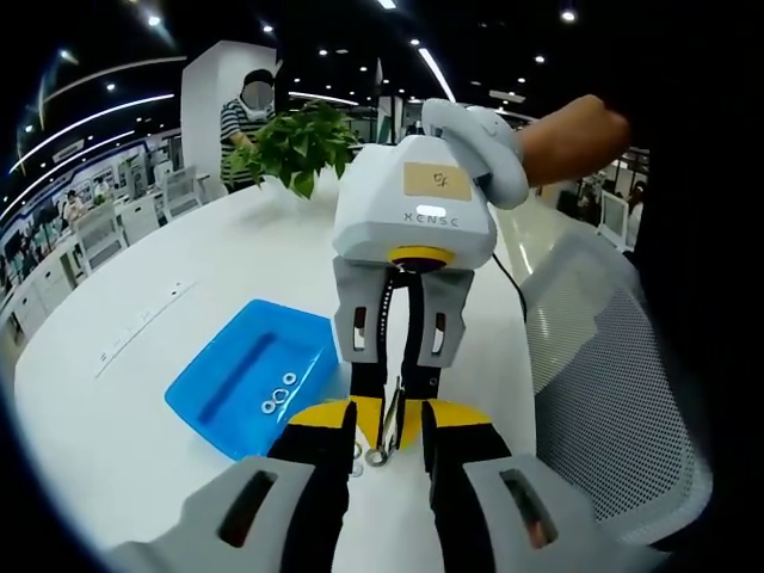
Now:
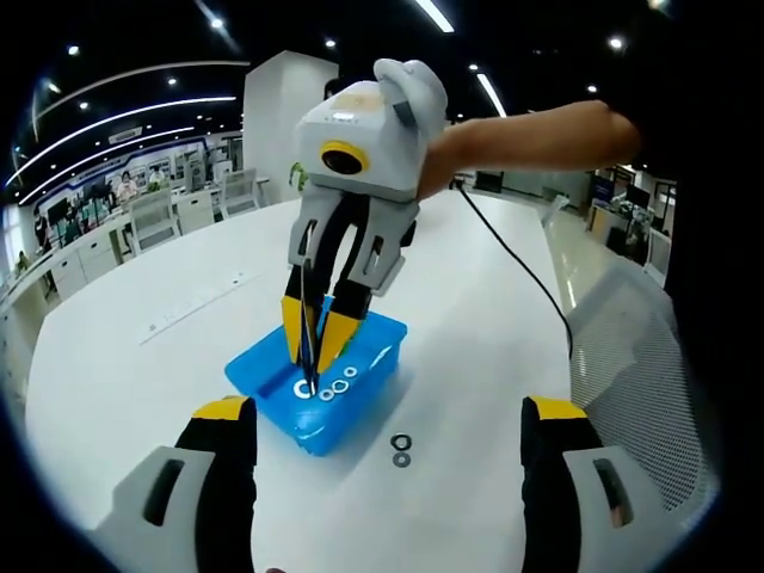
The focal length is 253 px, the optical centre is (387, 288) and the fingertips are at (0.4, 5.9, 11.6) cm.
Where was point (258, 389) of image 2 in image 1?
[200, 413]
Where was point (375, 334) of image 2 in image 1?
[310, 334]
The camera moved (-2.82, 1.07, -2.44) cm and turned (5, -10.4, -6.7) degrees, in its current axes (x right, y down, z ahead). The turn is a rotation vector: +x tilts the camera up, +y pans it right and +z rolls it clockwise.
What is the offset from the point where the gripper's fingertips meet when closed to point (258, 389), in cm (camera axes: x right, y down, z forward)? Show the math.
In image 1: (200, 413)
Lens distortion: too large to triangulate
Estimated depth ≈ 23.5 cm
Right of the camera ≈ -14.2 cm
Down from the camera ≈ 11.2 cm
Offset = (right, down, depth) − fingertips = (-14.2, 11.2, 23.5) − (0.4, 5.9, 11.6) = (-14.6, 5.3, 11.9) cm
Is that point where the fingertips would close? no
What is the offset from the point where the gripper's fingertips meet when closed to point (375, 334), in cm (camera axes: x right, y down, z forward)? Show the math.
In image 1: (310, 334)
Lens distortion: too large to triangulate
Estimated depth ≈ 30.1 cm
Right of the camera = (x − centre x) × depth / focal length = (375 − 387) × 30.1 / 253 = -1.4 cm
Down from the camera = (y − centre y) × depth / focal length = (334 − 288) × 30.1 / 253 = 5.5 cm
Offset = (right, down, depth) − fingertips = (-1.4, 5.5, 30.1) − (0.4, 5.9, 11.6) = (-1.8, -0.4, 18.5) cm
Is that point where the fingertips would close? no
